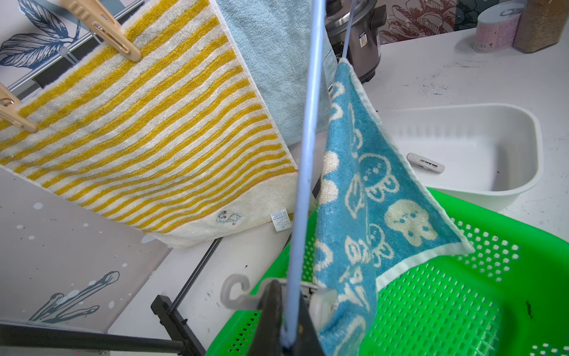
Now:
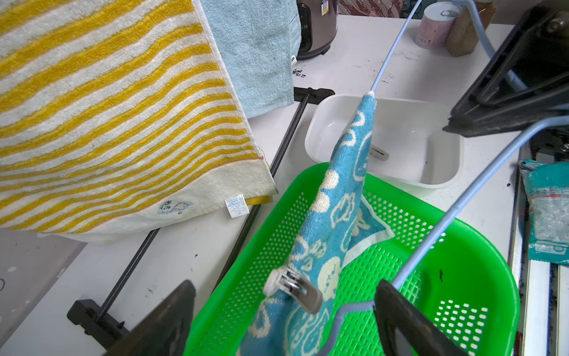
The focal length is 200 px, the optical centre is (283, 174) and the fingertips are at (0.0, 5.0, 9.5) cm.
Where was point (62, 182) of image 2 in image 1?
[156, 188]
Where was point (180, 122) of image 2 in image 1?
[230, 141]
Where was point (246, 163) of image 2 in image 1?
[286, 177]
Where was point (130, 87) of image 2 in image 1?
[197, 115]
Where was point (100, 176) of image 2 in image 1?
[178, 184]
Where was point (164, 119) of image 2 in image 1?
[219, 138]
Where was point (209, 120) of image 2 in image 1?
[252, 139]
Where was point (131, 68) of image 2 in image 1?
[198, 102]
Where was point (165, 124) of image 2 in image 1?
[220, 143]
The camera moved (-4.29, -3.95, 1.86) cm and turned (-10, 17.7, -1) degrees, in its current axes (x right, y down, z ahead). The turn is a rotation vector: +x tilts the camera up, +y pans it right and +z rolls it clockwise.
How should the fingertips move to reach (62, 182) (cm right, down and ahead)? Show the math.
In image 1: (156, 188)
Lens distortion: small
Without the rotation = (156, 188) rotated by (10, -17.7, 1) degrees = (43, 148)
Shift in y = 148 − 182 = -34 px
Pixels from centre = 148 − 174 = -26 px
Depth = (focal length × move down − pixels from centre × move ahead) ÷ shift = (200 × (-3.95) − (-26) × 1.86) ÷ (-34) = (-790 − (-48.36)) ÷ (-34) = -741.64 ÷ (-34) = 21.8 cm
Right of the camera = (x − centre x) × depth ÷ focal length = (62 − 283) × 21.8 ÷ 200 = -24.1 cm
Down from the camera = (y − centre y) × depth ÷ focal length = (182 − 174) × 21.8 ÷ 200 = 0.9 cm
Offset = (right, down, depth) − fingertips = (-24.1, 0.9, 21.8) − (0.0, 5.0, 9.5) = (-24.1, -4.1, 12.3) cm
Is that point where the fingertips would close? no
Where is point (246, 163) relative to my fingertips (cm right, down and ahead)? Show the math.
In image 1: (286, 177)
Lens distortion: small
Without the rotation = (286, 177) rotated by (10, -17.7, 1) degrees = (222, 140)
Shift in x = 222 − 246 = -24 px
Pixels from centre = 222 − 283 = -61 px
Depth = (focal length × move right − pixels from centre × move ahead) ÷ shift = (200 × (-4.29) − (-61) × 1.86) ÷ (-24) = (-858 − (-113.46)) ÷ (-24) = -744.54 ÷ (-24) = 31.0 cm
Right of the camera ≈ -5.7 cm
Down from the camera ≈ -1.5 cm
Offset = (right, down, depth) − fingertips = (-5.7, -1.5, 31.0) − (0.0, 5.0, 9.5) = (-5.7, -6.5, 21.5) cm
Is that point where the fingertips would close? no
